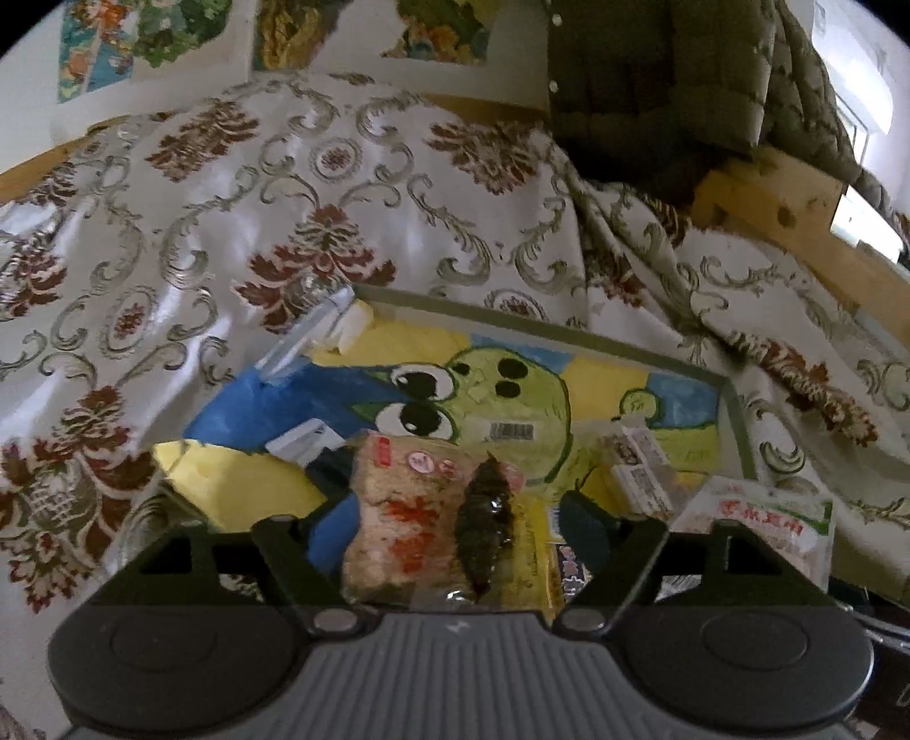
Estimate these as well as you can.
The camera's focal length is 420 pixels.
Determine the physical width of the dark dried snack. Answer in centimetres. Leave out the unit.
2.7
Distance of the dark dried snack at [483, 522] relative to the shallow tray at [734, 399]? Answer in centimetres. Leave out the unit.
24.2
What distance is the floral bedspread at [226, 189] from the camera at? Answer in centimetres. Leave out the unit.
38.2
